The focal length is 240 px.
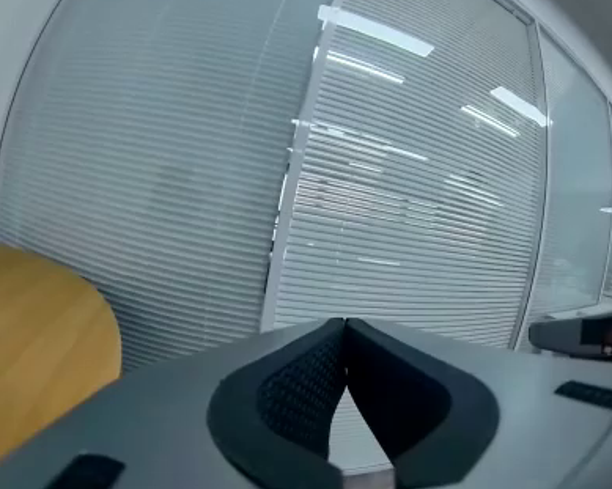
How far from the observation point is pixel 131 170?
1.800ft

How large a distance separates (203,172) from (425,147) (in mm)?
635

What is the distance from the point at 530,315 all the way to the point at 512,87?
39.41 inches

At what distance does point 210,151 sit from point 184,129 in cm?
9.3

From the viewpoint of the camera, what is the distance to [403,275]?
671 millimetres

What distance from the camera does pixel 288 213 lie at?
23.72 inches

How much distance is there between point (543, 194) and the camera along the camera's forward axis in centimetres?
67.3

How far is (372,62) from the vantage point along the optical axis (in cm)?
56.1

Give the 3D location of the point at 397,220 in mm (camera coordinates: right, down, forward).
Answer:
(260, -63, 643)

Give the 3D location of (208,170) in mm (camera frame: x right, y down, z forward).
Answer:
(-251, -179, 572)

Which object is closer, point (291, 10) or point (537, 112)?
point (291, 10)

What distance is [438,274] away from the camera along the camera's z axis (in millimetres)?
684

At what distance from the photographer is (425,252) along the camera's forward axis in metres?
0.67

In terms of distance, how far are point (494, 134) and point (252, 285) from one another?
96.1 centimetres

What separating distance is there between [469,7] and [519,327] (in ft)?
4.66

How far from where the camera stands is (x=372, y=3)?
521mm

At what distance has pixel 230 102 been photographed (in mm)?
549

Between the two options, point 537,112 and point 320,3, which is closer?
point 320,3

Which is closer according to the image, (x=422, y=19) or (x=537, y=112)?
(x=422, y=19)

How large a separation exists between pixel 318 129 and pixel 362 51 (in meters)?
0.30

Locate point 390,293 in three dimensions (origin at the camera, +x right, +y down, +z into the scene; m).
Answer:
(0.245, 0.150, 0.675)
